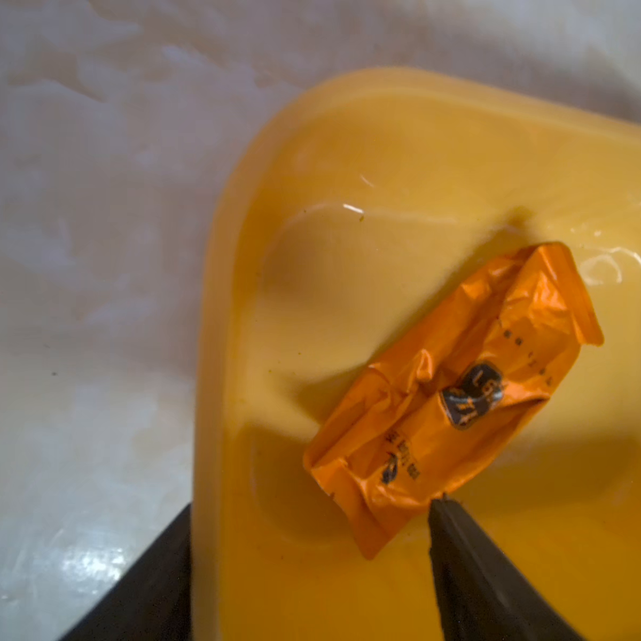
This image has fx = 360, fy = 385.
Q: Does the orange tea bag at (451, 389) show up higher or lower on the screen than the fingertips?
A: Higher.
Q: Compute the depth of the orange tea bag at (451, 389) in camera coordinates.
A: 14 centimeters.
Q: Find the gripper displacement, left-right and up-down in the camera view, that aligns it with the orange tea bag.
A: 5 centimeters right / 0 centimeters up.
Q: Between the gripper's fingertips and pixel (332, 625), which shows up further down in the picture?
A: Pixel (332, 625).
